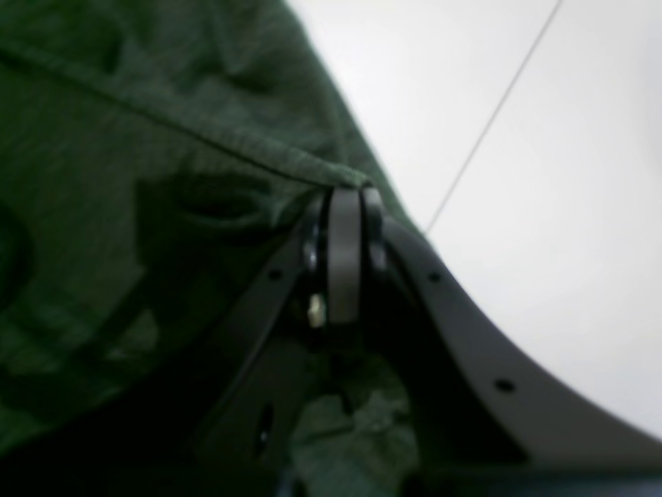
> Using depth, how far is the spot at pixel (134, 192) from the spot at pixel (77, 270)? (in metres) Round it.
0.03 metres.
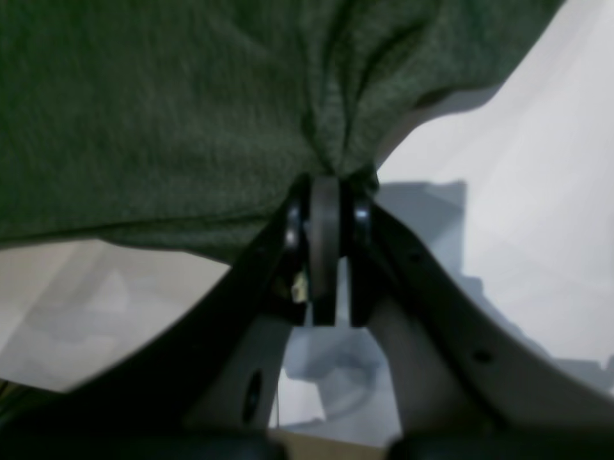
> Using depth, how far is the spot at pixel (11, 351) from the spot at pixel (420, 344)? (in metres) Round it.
0.22 metres.
